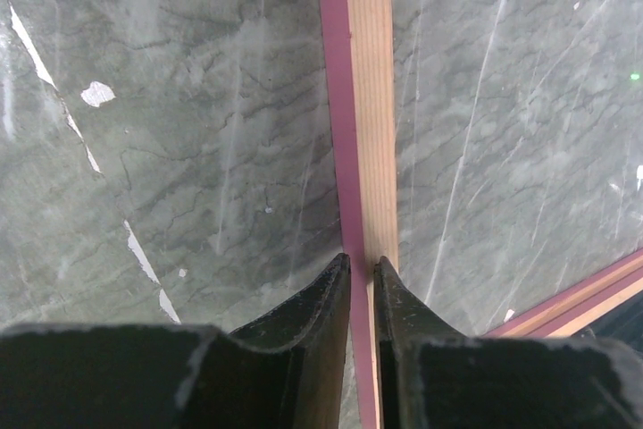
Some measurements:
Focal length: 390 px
How far should the end effector advance along its axis to be level with the pink bar near [335, 18]? Round it. Tell me briefly.
Roughly 5 centimeters.
Are the gripper and the pink bar near [335, 18] aligned to within 3 centimeters? Return a boolean.
false
